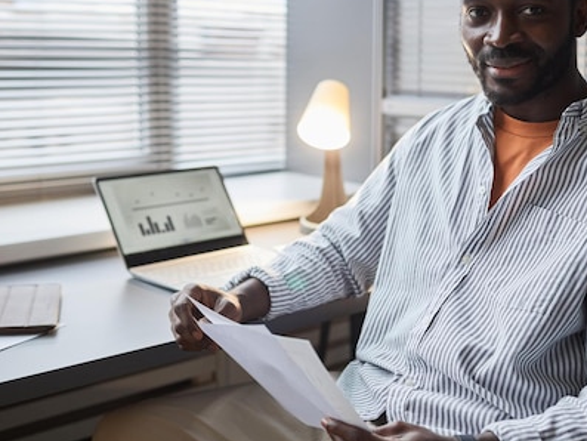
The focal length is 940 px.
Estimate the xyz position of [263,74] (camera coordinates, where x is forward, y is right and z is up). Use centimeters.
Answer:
(283, -9, 44)

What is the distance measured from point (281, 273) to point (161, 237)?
0.38 m

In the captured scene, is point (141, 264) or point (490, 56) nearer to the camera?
point (490, 56)

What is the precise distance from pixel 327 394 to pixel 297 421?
0.35 meters

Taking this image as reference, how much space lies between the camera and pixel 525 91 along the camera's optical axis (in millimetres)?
1432

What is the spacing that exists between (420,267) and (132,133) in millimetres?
1279

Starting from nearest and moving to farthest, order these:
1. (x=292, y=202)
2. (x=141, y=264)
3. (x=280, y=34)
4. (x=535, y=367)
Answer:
(x=535, y=367)
(x=141, y=264)
(x=292, y=202)
(x=280, y=34)

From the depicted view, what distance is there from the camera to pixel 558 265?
4.27 feet

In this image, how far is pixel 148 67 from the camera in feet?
8.43

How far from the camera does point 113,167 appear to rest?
254cm

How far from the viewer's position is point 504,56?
143cm

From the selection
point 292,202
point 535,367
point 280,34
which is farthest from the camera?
point 280,34

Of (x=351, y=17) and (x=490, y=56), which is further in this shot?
(x=351, y=17)

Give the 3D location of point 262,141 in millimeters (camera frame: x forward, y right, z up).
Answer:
(2868, -94, 241)

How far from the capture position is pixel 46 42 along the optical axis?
238cm

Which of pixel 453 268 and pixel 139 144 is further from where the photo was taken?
pixel 139 144

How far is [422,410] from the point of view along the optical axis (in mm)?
1392

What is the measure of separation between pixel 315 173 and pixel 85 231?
2.99 feet

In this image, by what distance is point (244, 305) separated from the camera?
5.15 feet

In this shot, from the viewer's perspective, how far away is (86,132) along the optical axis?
8.12ft

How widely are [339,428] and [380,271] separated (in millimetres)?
461

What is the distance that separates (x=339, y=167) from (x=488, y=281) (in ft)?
2.72

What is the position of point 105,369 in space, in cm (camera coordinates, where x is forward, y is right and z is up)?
(140, -28, -22)
